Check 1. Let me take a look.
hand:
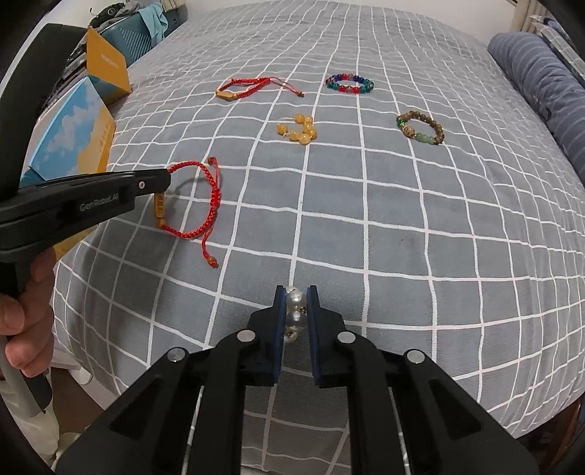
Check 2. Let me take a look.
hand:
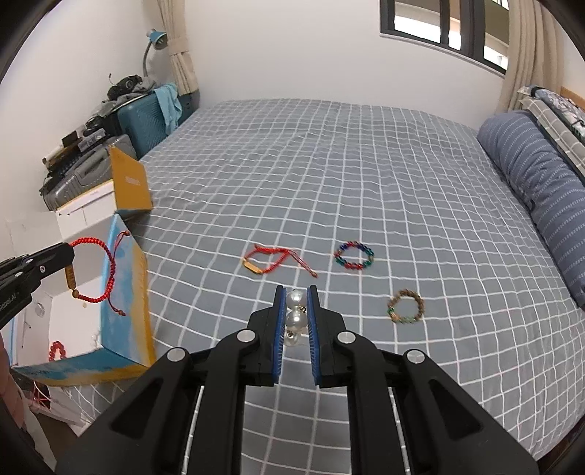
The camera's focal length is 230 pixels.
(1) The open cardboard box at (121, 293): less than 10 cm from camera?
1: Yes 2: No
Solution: 2
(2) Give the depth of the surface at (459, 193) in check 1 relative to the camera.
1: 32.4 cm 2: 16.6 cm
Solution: 2
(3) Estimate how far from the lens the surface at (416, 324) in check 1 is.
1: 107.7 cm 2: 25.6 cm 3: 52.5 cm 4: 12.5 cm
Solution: 4
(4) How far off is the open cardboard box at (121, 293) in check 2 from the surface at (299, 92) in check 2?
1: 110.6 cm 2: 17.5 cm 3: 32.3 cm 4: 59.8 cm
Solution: 1
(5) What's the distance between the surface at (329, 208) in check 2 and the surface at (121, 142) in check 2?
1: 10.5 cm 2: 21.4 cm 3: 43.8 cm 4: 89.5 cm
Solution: 4
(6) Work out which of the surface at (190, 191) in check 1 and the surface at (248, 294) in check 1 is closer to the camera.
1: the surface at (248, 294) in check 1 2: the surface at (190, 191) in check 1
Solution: 1
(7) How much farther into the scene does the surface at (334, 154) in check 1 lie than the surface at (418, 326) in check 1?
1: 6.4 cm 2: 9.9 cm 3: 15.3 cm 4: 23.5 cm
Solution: 1
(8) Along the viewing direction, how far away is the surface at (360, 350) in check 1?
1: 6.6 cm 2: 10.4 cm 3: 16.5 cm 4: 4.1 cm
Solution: 1
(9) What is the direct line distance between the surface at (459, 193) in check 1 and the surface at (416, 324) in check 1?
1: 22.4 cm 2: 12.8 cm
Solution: 2
